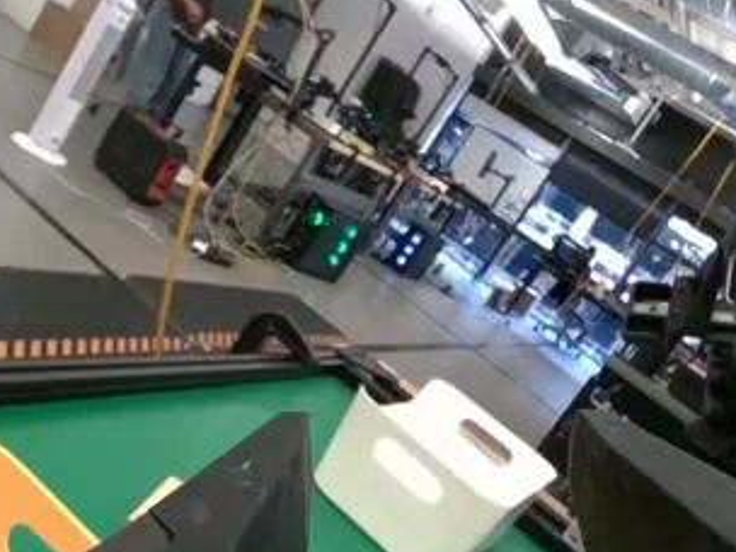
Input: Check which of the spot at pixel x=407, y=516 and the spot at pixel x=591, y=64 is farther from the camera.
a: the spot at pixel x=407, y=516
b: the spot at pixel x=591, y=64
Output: b
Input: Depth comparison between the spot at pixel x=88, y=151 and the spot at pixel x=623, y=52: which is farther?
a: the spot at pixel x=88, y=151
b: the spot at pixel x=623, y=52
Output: b
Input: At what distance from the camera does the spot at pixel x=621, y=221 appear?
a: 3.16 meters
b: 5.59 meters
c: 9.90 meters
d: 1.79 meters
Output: b
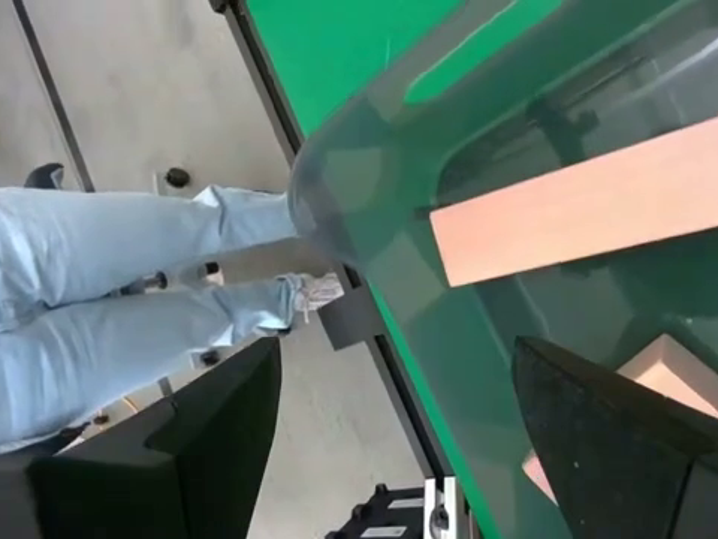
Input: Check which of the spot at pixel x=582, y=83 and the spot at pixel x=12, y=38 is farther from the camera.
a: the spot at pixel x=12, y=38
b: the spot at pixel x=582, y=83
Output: a
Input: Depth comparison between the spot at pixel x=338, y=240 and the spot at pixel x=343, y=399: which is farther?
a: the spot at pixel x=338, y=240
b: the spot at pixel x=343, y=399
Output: b
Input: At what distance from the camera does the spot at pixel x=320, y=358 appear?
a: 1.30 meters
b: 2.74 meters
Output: a
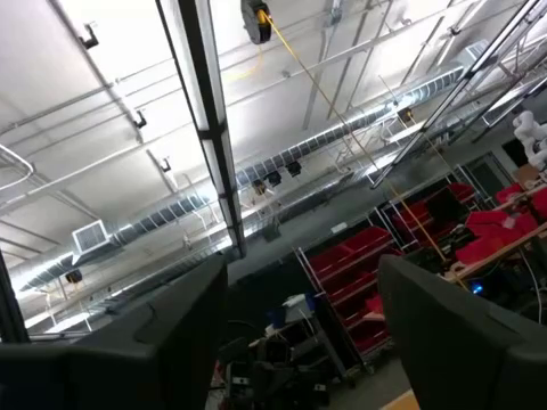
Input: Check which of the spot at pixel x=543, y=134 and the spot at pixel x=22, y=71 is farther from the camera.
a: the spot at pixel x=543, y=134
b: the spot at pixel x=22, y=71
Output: a
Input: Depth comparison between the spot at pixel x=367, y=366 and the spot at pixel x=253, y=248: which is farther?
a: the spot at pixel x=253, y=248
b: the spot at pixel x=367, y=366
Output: a
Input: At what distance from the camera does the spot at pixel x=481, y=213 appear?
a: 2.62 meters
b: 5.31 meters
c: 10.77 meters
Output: a
